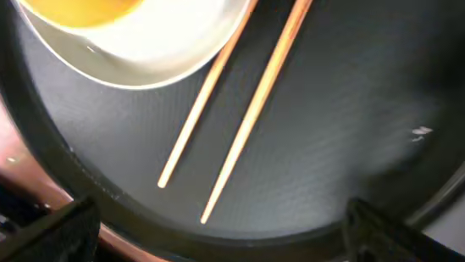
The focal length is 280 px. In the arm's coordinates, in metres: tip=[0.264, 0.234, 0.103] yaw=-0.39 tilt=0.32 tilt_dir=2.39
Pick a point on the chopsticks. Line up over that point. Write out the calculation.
Chopsticks: at (261, 97)
Spot straight below the gripper: (267, 113)
Offset right in the image ≈ -0.005 m
Offset up in the image ≈ 0.012 m
Image right, in the arm's axes = (cos(yaw), sin(yaw)) = (cos(-0.39), sin(-0.39)) = (0.925, -0.380)
Image up, in the arm's axes = (-sin(yaw), cos(yaw)) = (0.380, 0.925)
Move = offset right × image right + offset up × image up = -0.005 × (0.925, -0.380) + 0.012 × (0.380, 0.925) = (0.000, 0.013) m
Target = tip + move = (0.264, 0.234) + (0.000, 0.013) = (0.264, 0.247) m
Distance to move = √(0.000² + 0.013²) = 0.013 m
Lined up to begin with (within 0.02 m)? 0.013 < 0.02, so yes
